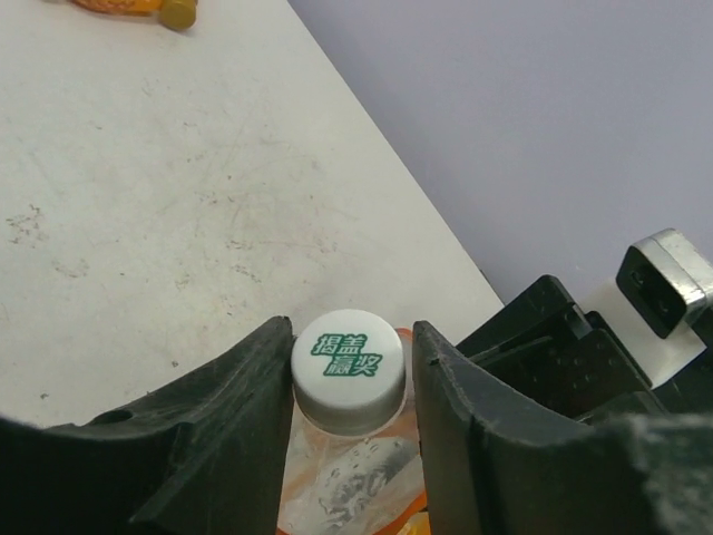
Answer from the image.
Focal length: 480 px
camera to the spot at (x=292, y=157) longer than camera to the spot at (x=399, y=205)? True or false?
False
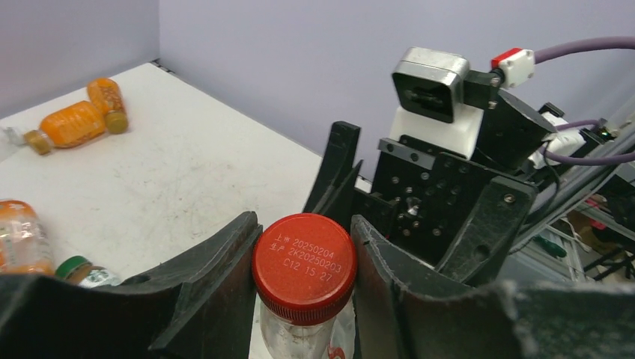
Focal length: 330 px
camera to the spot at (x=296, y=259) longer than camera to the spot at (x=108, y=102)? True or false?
False
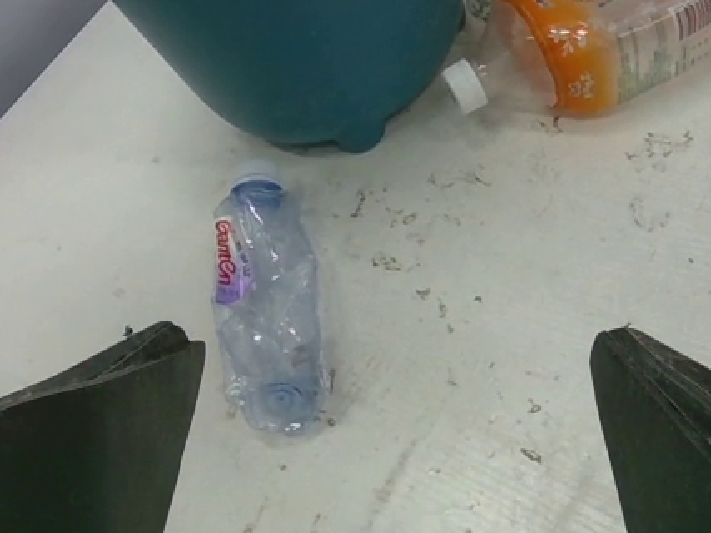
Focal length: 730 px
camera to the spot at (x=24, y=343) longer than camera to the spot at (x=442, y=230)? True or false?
True
